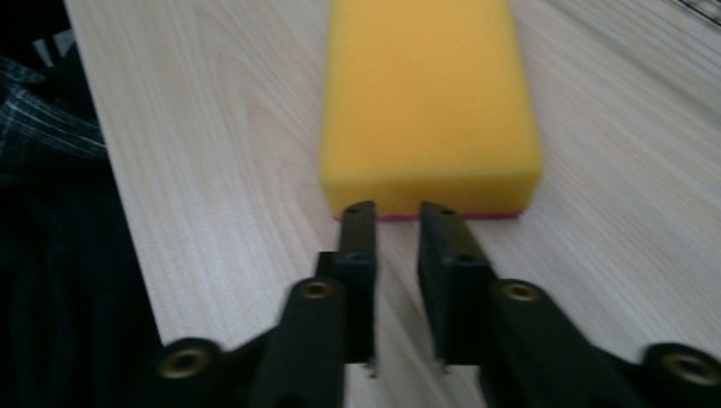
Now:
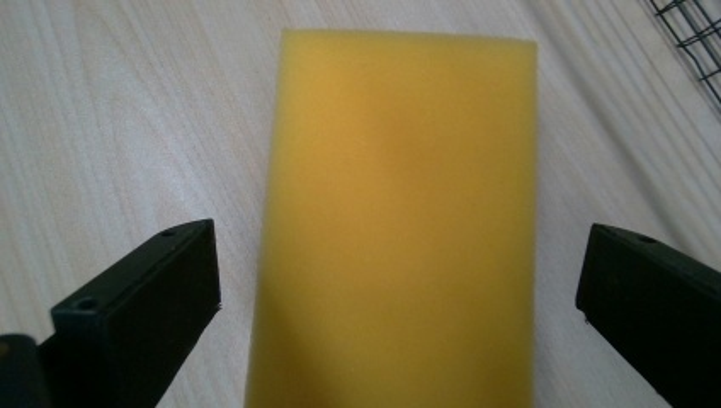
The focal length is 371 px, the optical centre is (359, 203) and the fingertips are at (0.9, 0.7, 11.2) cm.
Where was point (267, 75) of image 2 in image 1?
[321, 27]
